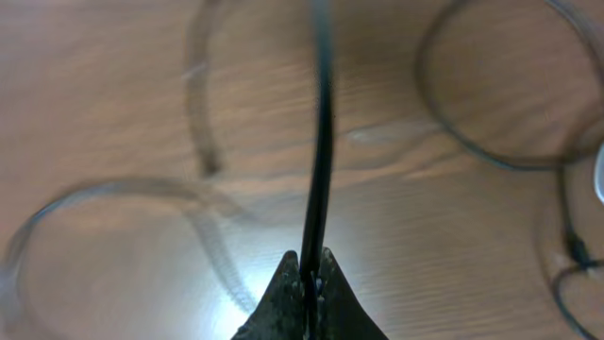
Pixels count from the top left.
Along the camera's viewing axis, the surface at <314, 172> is 279 mm out.
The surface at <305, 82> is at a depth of 279 mm.
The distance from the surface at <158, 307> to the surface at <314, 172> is 195 mm.
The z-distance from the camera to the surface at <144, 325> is 288 mm.
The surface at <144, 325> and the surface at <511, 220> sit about 352 mm from each other.
